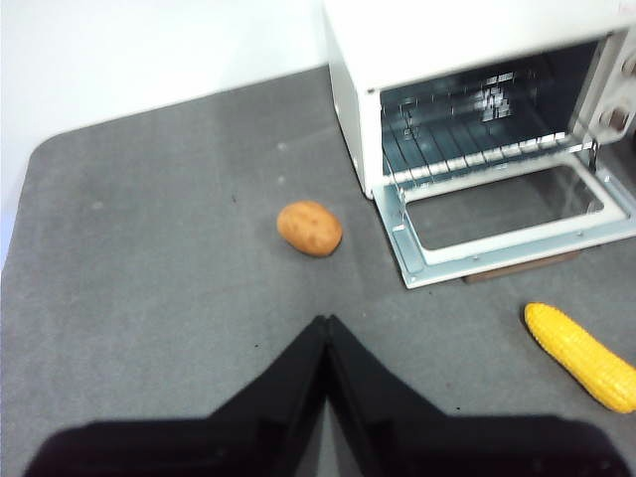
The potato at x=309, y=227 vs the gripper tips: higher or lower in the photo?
Higher.
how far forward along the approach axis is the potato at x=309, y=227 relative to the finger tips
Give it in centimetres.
42.6 cm.
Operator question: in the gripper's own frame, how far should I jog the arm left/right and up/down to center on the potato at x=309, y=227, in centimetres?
Left: 2.1 cm, down: 11.1 cm.
